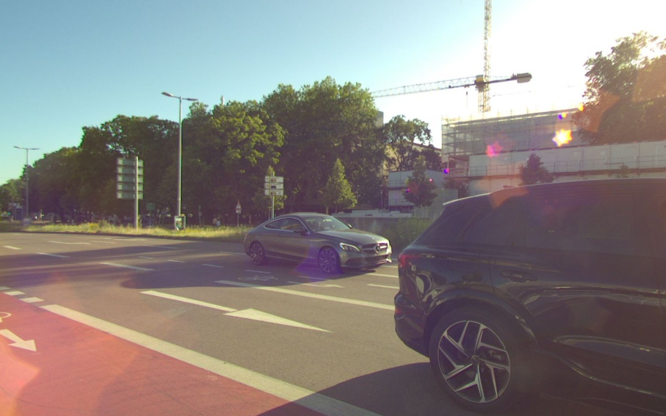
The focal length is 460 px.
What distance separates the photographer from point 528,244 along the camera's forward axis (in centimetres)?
318

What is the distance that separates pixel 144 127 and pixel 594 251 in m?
81.3

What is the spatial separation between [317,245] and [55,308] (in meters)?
5.31

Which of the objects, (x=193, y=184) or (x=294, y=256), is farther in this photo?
(x=193, y=184)

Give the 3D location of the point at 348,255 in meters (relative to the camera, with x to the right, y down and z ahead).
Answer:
(0.37, 1.10, 11.00)

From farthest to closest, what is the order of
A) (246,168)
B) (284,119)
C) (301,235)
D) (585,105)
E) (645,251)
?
(284,119), (246,168), (585,105), (301,235), (645,251)

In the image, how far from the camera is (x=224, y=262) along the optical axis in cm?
1417

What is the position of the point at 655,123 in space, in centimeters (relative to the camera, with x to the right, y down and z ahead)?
(3423, -875, 4713)

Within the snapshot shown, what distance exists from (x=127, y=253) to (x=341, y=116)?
6465 cm

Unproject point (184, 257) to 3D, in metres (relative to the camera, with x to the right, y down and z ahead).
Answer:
(-4.98, 1.63, 15.86)

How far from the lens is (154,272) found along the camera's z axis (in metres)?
12.0

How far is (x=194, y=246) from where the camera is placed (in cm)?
2106

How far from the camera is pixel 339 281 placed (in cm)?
971

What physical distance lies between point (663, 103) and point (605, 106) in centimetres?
845

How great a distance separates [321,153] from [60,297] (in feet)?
214

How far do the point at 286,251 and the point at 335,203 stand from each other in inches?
1184

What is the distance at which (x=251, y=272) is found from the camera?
11.5 metres

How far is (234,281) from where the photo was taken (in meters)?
10.1

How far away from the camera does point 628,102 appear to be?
162ft

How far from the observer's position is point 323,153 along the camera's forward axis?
76.5 metres

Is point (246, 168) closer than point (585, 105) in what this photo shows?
No

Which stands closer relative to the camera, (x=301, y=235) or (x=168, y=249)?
(x=301, y=235)

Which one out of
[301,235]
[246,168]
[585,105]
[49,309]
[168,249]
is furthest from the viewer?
[246,168]
